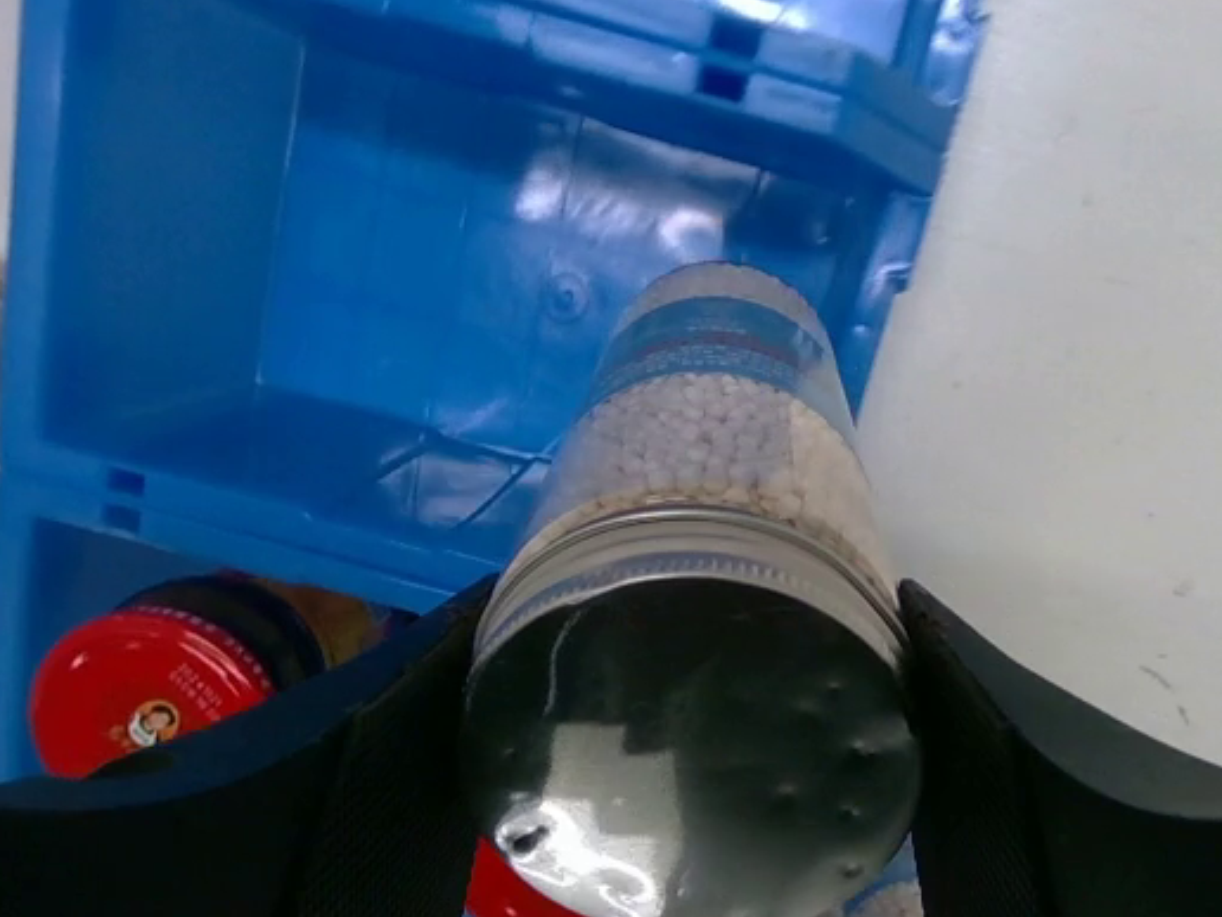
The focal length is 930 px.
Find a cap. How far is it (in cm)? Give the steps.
Pixel: (143, 674)
Edge pixels: (31, 720), (233, 639)
Apparent size = sqrt((233 - 31)^2 + (720 - 639)^2) = 218 px
True size ≈ 6.0 cm
Distance = focal length * true size / apparent size = 930 * 6.0 / 218 = 25.6 cm
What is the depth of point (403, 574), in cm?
25.7
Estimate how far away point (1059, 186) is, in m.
0.331
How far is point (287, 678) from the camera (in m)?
0.252
